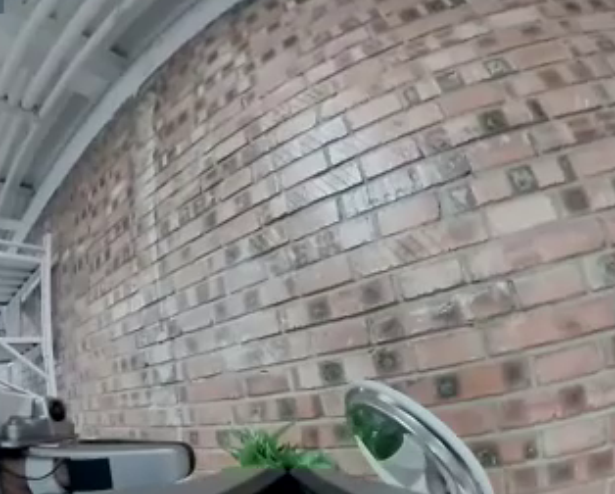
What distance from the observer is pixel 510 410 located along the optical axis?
36.9cm

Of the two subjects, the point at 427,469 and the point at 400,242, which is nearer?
the point at 427,469

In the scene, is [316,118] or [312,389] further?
[316,118]

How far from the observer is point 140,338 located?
80.9cm

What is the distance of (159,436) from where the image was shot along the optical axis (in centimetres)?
68.4

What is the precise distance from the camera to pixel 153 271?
83.6 centimetres

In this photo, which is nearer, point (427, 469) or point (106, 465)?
point (106, 465)

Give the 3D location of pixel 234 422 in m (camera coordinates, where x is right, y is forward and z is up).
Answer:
(-0.168, 0.582, -0.396)

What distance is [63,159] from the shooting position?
1585 millimetres

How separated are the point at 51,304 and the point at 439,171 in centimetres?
181.2

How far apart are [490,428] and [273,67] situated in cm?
95.7

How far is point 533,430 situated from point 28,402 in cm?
62.4

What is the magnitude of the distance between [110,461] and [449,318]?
0.484 metres

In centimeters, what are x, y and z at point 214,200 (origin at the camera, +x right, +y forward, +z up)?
(-24.1, 77.1, 12.6)

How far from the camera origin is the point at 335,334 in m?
0.533

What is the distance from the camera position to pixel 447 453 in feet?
0.401

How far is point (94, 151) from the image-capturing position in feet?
4.246

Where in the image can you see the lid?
[422,444]
